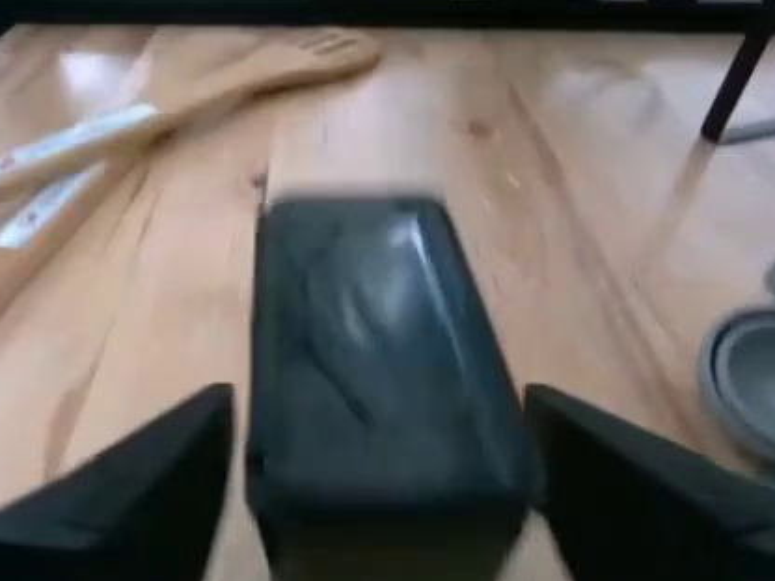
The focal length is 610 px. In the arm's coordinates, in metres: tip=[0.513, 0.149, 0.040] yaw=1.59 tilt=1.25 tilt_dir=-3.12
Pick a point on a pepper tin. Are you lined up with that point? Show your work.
Pepper tin: at (377, 382)
Going straight down, the gripper lands at: (384, 420)
Gap right in the picture ~ -0.003 m
Gap up in the picture ~ -0.018 m (measured parallel to the ground, though from here the point appears above the landing spot)
Picture right, in the arm's axes = (cos(yaw), sin(yaw)) = (cos(1.59), sin(1.59)) = (-0.019, 1.000)
Picture up, in the arm's axes = (-sin(yaw), cos(yaw)) = (-1.000, -0.019)
Move = gap right * picture right + gap up * picture up = -0.003 * (-0.019, 1.000) + (-0.018) * (-1.000, -0.019) = (0.018, -0.003) m
Target = tip + move = (0.513, 0.149) + (0.018, -0.003) = (0.531, 0.146) m
Distance to move = sqrt(0.018**2 + (-0.003)**2) = 0.018 m
Lined up (within 0.02 m)? 0.018 < 0.02, so yes
